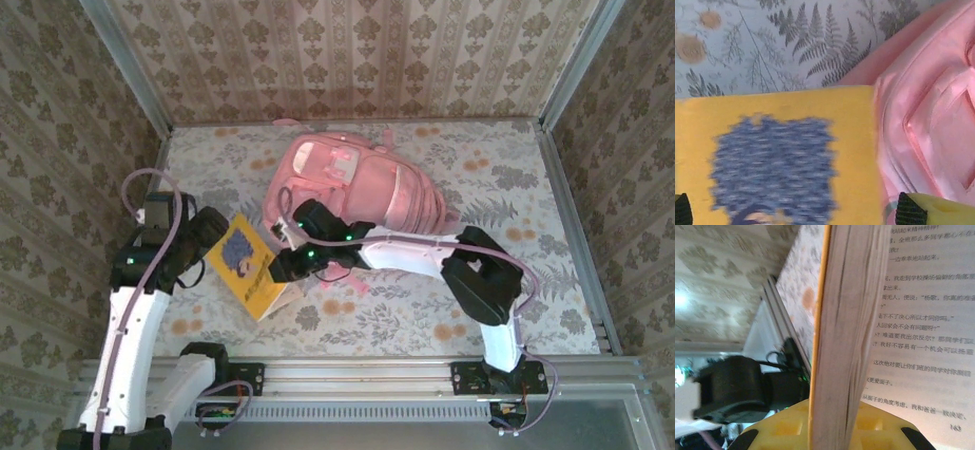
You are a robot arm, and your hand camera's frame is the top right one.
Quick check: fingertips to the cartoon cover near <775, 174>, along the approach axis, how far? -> 94 millimeters ahead.
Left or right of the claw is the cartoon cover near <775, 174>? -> Left, that's it.
